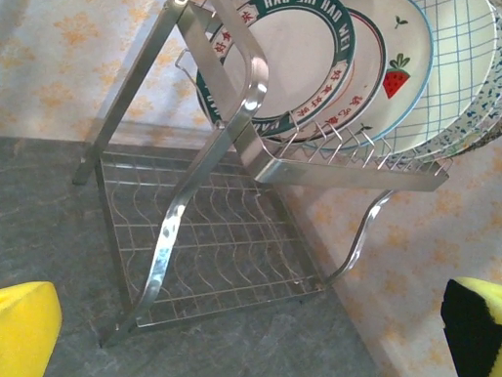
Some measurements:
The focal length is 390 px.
What do the fingertips have to move, sideways, up/down and forward/back, to reach the checked plate at pixel (461, 28)? Reply in plain English.
Should be 22.8 cm to the right, 1.6 cm up and 37.1 cm forward.
What's the depth of the green-rimmed plate at pixel (280, 49) in this frame? Reply in plain English.
Depth: 41.1 cm.
left/right + up/down from the gripper axis to the strawberry plate at pixel (399, 39)
Reply in plain English.
Shift it 16.5 cm to the right and 0.3 cm up.
You're trying to reach the green-rimmed plate at pixel (280, 49). Move left or right? Reply in plain English.
Should be right.
I need the approach-axis distance from the fingertips to the strawberry plate at pixel (399, 39). Reply in plain English.
37.7 cm or so.
